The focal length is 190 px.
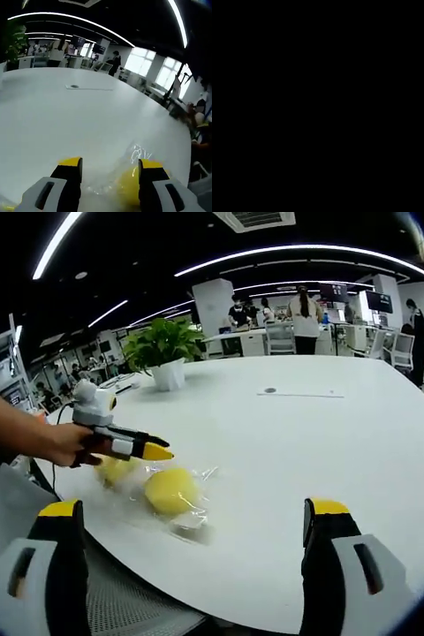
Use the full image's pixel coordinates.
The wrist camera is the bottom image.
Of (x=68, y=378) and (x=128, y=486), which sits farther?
(x=68, y=378)

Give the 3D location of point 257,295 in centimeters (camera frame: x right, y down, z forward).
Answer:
(161.6, -421.5, 497.3)

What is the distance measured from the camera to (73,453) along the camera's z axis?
24.2 centimetres

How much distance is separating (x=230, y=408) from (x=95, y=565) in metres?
0.516

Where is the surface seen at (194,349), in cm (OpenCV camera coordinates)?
(-7.3, -33.6, 78.9)

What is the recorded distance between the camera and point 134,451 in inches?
11.56

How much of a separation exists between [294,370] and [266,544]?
809mm

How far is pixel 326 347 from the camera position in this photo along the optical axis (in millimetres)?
2471

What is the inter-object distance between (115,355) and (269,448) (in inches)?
233.55

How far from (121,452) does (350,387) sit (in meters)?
0.735

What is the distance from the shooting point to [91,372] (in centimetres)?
464.6

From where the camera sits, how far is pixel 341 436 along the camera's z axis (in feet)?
1.097

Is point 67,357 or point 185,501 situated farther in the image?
point 67,357

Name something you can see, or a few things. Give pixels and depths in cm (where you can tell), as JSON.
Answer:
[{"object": "clear bag", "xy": [165, 499]}, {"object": "white table", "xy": [334, 442], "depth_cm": 32.7}, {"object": "plant", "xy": [162, 344], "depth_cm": 66.1}]

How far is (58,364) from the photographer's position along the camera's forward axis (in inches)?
163.81

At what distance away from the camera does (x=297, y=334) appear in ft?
7.561

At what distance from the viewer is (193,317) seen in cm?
510.1

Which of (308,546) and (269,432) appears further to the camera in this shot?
(269,432)
